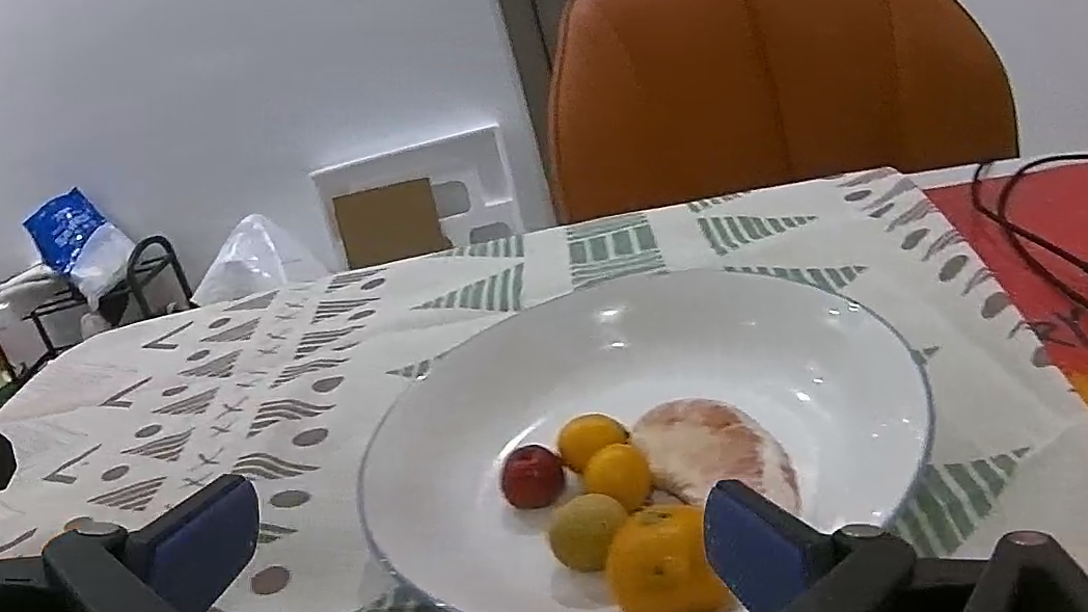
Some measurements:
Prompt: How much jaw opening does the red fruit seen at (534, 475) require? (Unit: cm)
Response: 2.5

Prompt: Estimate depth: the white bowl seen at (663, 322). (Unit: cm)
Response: 34.1

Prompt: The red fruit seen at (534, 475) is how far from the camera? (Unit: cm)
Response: 28.4

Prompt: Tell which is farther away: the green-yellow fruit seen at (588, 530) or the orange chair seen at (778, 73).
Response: orange chair

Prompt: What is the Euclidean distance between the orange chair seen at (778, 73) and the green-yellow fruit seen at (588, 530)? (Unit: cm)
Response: 62.2

